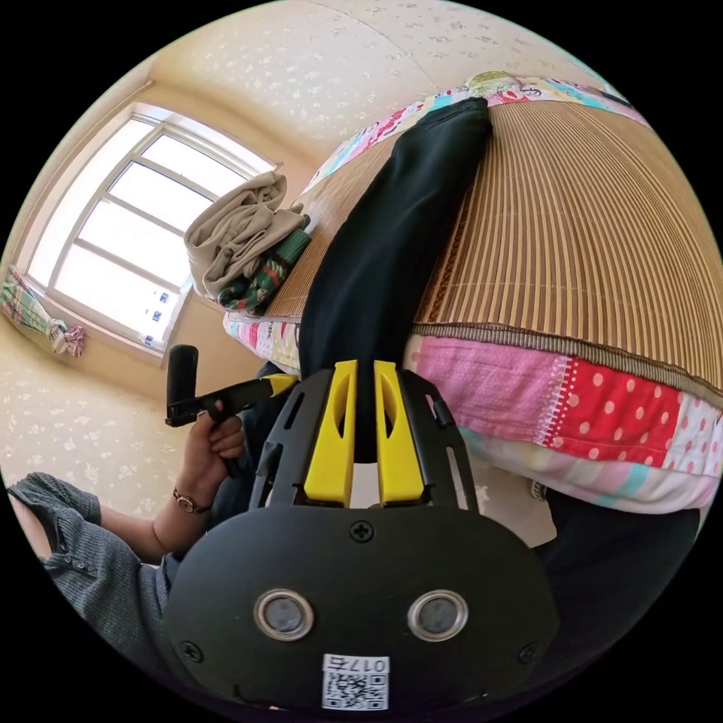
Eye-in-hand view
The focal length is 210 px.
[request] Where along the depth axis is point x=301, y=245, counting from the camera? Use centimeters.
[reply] 44.4 cm.
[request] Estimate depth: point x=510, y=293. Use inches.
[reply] 5.1 in.
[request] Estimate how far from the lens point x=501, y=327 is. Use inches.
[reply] 5.0 in.
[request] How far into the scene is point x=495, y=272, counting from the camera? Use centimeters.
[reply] 14.2 cm.
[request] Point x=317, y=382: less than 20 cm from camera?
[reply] Yes.
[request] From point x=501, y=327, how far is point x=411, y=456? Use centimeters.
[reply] 11.5 cm.
